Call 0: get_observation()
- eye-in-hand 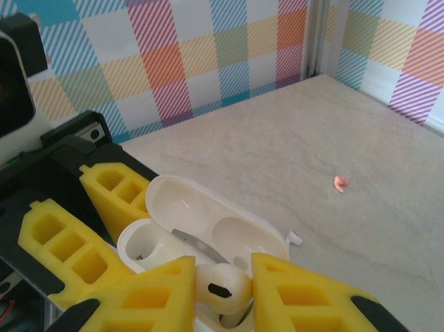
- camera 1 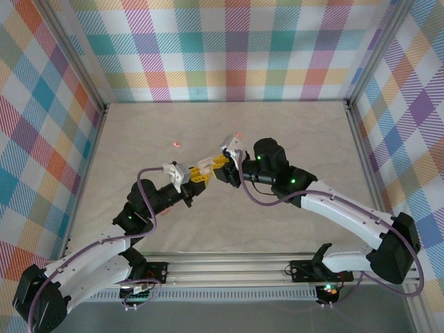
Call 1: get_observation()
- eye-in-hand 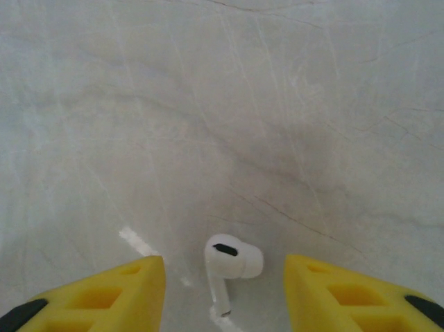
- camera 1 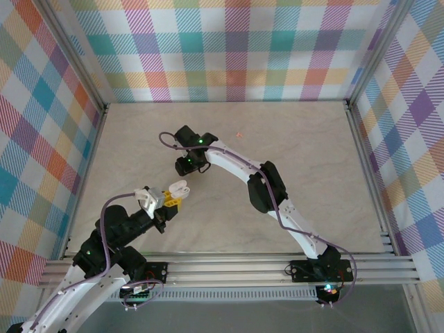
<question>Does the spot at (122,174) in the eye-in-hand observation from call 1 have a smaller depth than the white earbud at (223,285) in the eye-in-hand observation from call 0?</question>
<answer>no</answer>
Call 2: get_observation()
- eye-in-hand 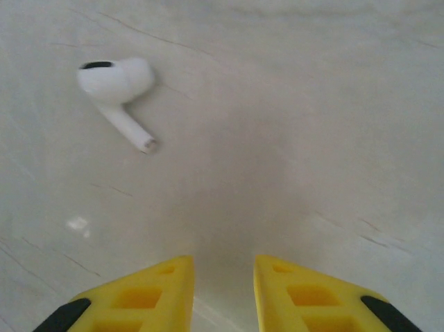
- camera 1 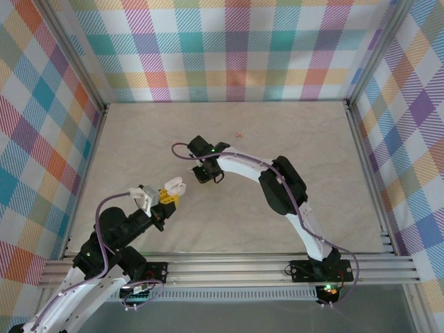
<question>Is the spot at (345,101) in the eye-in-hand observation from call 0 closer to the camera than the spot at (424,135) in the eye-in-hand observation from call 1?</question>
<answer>no</answer>
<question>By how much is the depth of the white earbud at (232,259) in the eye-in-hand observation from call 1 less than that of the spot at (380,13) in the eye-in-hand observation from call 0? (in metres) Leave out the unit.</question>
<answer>0.465</answer>
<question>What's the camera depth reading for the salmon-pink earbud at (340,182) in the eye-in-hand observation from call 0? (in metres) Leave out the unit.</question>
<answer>0.462</answer>
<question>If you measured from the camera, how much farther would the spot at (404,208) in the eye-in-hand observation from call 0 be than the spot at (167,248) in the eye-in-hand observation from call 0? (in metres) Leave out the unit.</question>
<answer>0.317</answer>
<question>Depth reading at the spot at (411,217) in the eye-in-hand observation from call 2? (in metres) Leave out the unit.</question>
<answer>0.091</answer>
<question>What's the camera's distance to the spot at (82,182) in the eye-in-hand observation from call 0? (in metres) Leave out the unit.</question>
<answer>0.120</answer>
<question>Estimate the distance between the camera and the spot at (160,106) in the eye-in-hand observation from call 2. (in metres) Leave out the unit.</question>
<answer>0.095</answer>
